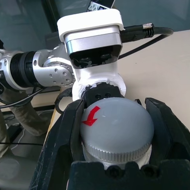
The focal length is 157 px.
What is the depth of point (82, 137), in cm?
10.5
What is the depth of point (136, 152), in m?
0.093
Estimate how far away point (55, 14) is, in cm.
108.1
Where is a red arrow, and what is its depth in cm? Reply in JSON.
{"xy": [90, 116], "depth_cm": 11.2}
